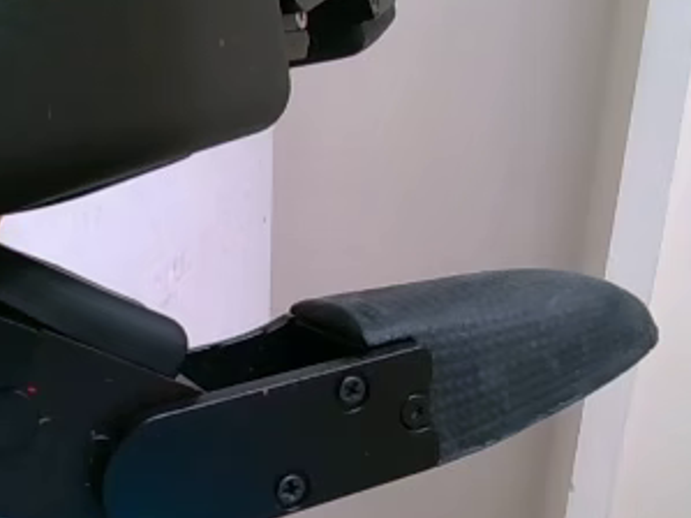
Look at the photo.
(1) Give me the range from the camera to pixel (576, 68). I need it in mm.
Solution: 486 mm.
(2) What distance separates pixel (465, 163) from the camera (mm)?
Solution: 505 mm.
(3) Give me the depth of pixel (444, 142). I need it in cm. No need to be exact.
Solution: 50 cm.
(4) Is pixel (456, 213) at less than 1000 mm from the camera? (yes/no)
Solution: Yes.
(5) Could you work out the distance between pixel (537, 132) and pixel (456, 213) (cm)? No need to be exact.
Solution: 6 cm.
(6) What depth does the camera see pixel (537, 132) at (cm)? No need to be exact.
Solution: 50 cm.
